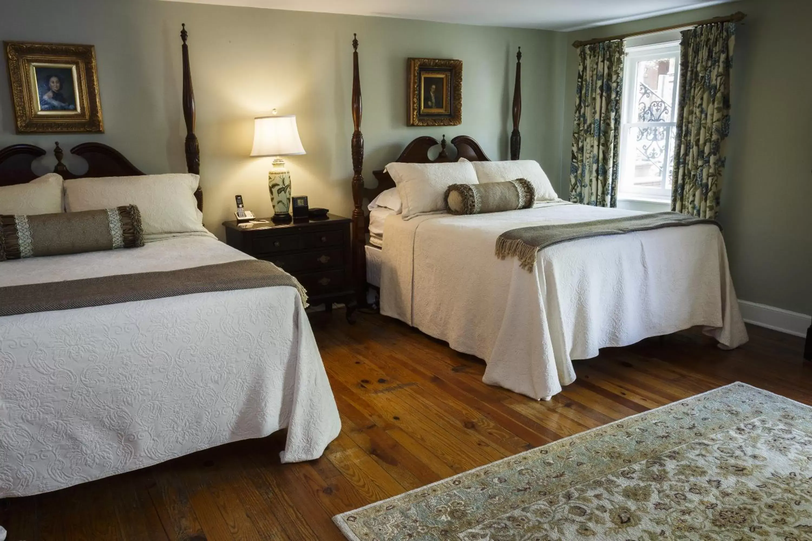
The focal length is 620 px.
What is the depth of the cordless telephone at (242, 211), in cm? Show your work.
Edges: (235, 195), (251, 220)
Actual size parallel to the image plane ≈ 19.7 cm
Apparent size = √((251 − 235)² + (220 − 195)²) = 30 px
Distance from the camera = focal length × actual size ÷ apparent size = 620 × 19.7 ÷ 30 = 407.1 cm
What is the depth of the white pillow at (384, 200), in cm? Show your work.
Edges: (367, 205), (401, 205)
Actual size parallel to the image plane ≈ 23.5 cm
Apparent size = 401 − 367 = 34 px
Distance from the camera = focal length × actual size ÷ apparent size = 620 × 23.5 ÷ 34 = 428.5 cm
